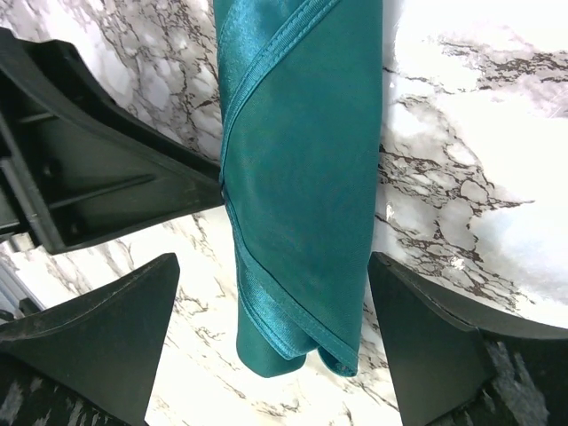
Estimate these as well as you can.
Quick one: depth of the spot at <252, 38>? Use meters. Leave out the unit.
0.149
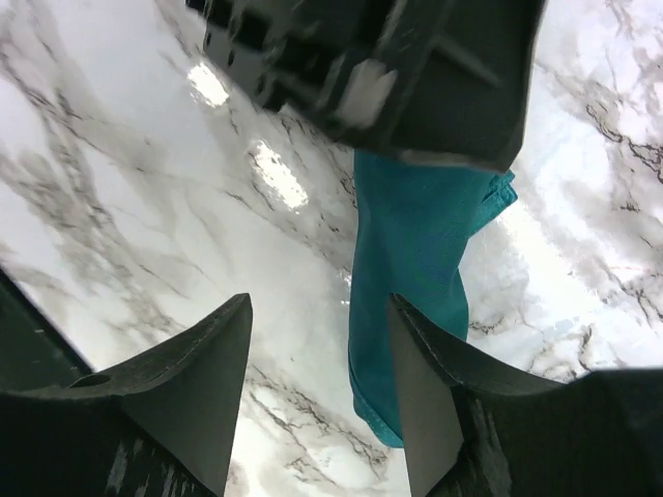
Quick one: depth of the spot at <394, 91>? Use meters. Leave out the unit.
0.074
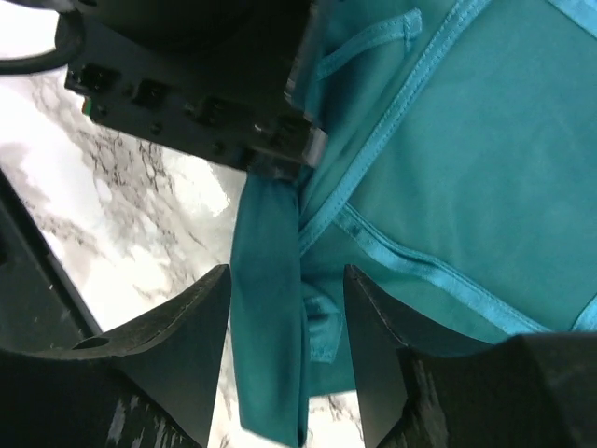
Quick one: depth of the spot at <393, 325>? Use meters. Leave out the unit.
0.085
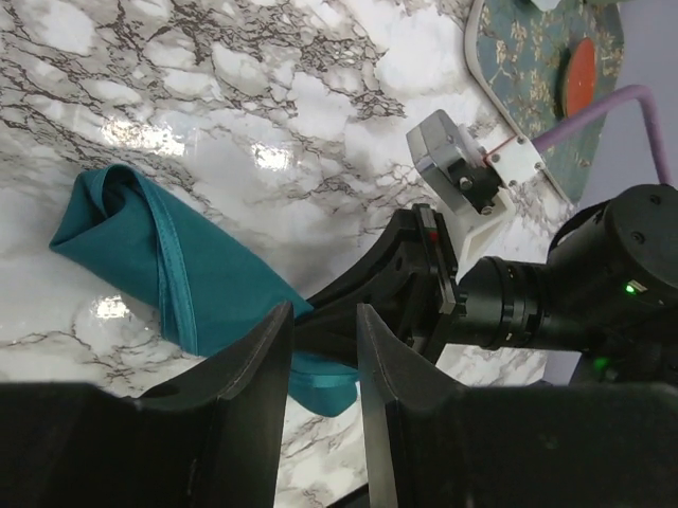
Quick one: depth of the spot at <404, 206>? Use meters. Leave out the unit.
0.392
